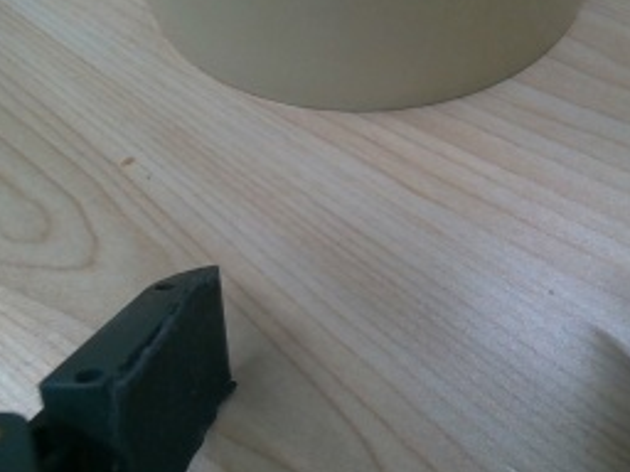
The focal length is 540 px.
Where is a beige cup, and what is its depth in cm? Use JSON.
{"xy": [348, 35], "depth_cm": 11.6}
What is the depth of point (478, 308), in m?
0.109
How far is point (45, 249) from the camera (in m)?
0.115
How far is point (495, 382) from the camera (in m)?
0.102
